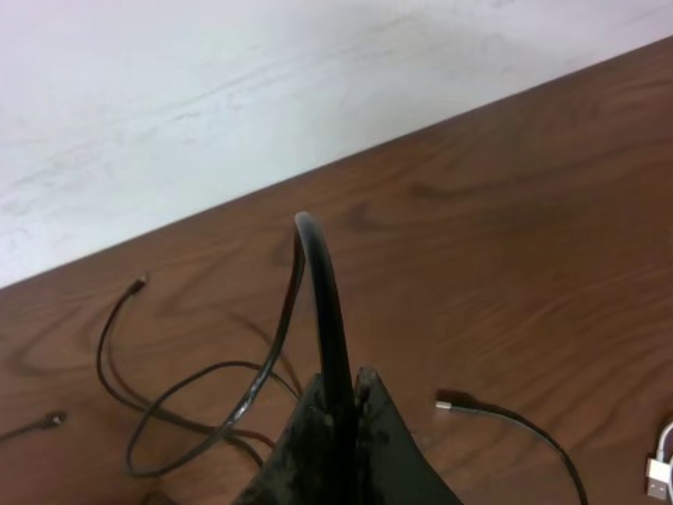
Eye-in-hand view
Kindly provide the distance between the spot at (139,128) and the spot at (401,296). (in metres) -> Looks like 0.29 m.
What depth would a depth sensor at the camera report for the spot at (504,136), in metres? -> It's roughly 0.50 m from the lens.
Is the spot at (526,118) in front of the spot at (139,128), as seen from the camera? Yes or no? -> no
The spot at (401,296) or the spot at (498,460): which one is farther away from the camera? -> Looks like the spot at (401,296).
